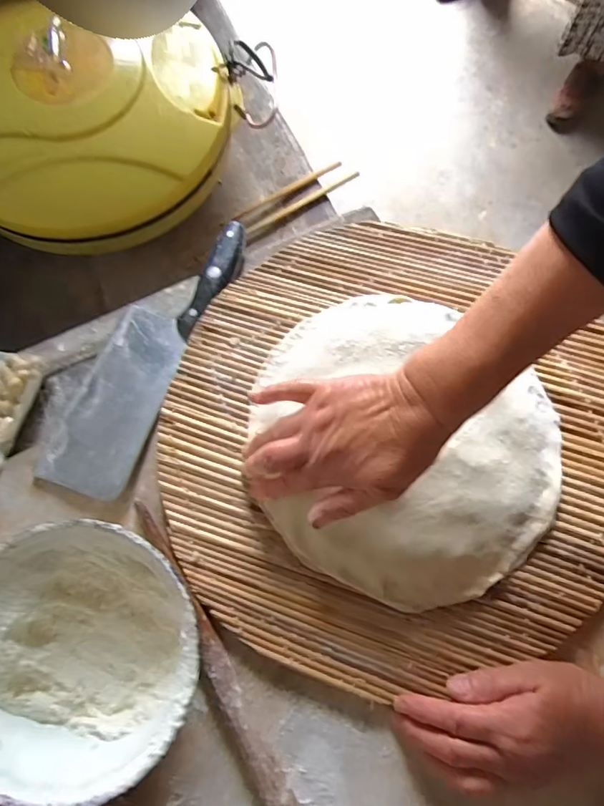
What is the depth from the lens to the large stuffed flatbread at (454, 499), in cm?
41.0
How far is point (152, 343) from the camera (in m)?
0.445
